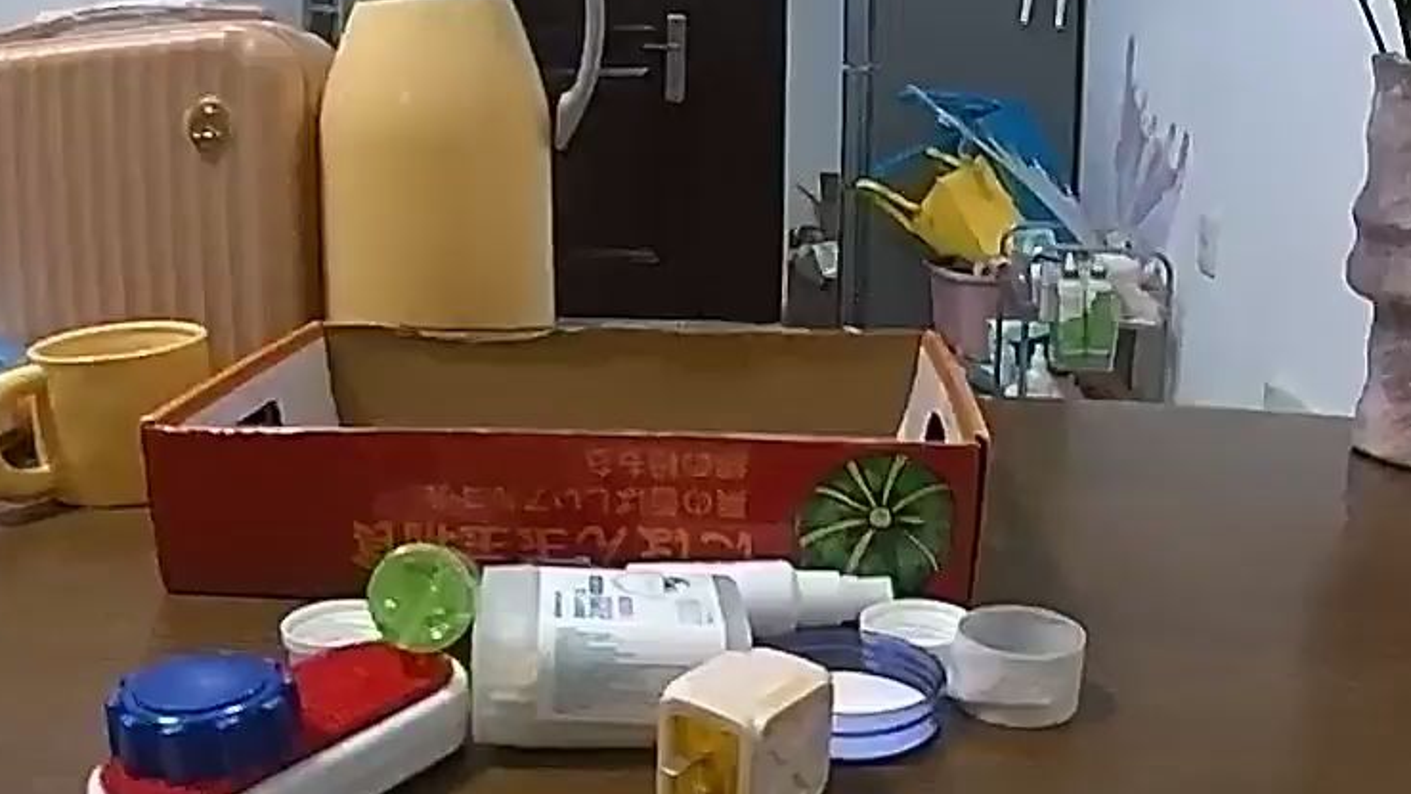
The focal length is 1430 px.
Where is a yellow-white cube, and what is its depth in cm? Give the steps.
Position in the image: (748, 714)
Edges: (658, 746), (828, 746)
Size in pixels = 828 - 658 = 170 px
Real size ≈ 4.7 cm
Distance from the camera = focal length × real size / size in pixels = 1430 × 4.7 / 170 = 39.5 cm
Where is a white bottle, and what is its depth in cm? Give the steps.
Position in the image: (568, 655)
Edges: (469, 655), (702, 660)
Size in pixels = √((702 - 469)² + (660 - 655)²) = 233 px
Real size ≈ 6.8 cm
Distance from the camera = focal length × real size / size in pixels = 1430 × 6.8 / 233 = 41.7 cm
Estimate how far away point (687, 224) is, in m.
4.939
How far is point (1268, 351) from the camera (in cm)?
176.1
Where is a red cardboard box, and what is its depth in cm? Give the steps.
Position in the image: (759, 456)
Edges: (144, 461), (985, 461)
Size in pixels = 985 - 144 = 841 px
Real size ≈ 32.2 cm
Distance from the camera = focal length × real size / size in pixels = 1430 × 32.2 / 841 = 54.8 cm
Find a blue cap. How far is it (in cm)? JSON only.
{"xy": [217, 714], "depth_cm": 34.5}
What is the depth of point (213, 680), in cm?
36.4
